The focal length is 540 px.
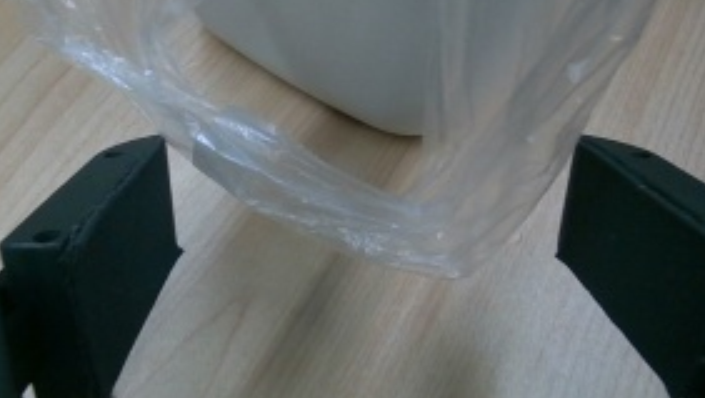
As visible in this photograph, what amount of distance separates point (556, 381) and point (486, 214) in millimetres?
41

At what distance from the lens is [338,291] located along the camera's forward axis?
0.136 m

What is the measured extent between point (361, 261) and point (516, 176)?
0.156 feet

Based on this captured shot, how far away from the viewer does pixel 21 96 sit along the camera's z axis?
0.161 m

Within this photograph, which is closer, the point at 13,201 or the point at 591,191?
the point at 591,191

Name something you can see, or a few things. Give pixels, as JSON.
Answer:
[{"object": "clear plastic bag", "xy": [321, 201]}]

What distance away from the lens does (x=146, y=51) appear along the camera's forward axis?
167 millimetres

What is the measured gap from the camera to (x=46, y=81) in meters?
0.164

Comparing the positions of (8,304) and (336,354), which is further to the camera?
(336,354)

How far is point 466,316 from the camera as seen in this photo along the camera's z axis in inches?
5.32

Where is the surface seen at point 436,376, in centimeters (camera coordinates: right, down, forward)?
(1.9, 4.1, 12.8)

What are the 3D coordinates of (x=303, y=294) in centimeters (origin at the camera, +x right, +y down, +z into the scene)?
(-1.2, 2.3, 13.6)

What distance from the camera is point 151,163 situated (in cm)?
9.0

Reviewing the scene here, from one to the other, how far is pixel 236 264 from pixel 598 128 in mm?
111

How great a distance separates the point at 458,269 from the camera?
0.136 metres

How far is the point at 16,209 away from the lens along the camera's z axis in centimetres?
14.4

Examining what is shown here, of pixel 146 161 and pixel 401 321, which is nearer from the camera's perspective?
pixel 146 161

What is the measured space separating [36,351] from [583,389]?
0.370 feet
